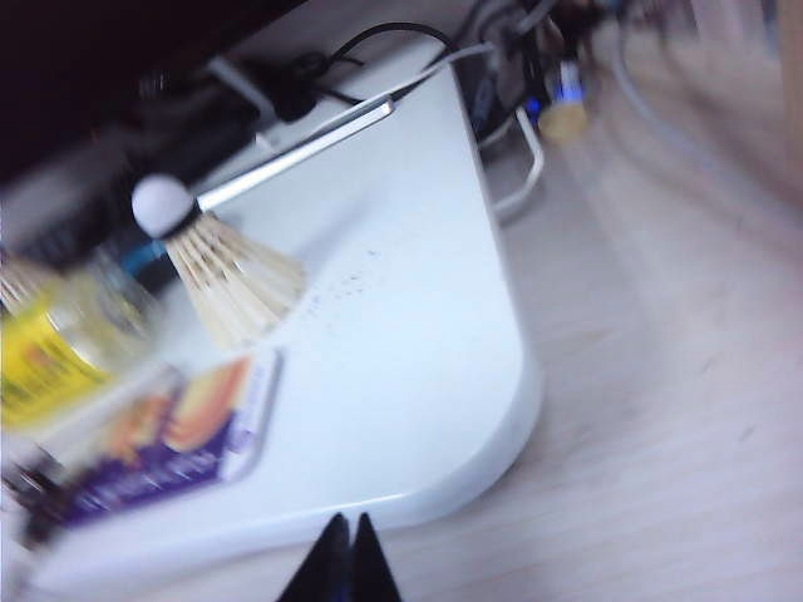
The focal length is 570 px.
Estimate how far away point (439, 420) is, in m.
0.195
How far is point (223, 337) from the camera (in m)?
0.295
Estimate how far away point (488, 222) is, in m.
0.263
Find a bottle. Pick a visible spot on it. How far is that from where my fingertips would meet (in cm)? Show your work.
Where the fingertips would meet: at (355, 521), depth ~ 9.6 cm
Bottle: at (88, 326), depth ~ 31.4 cm
Ahead = object depth - fingertip depth = 31.4 - 9.6 = 21.8 cm
Right of the fingertips ~ -16.6 cm
Down from the fingertips ~ -2.2 cm
Total distance = sqrt(ahead**2 + right**2 + down**2) = sqrt(21.8**2 + (-16.6)**2 + (-2.2)**2) = 27.5 cm
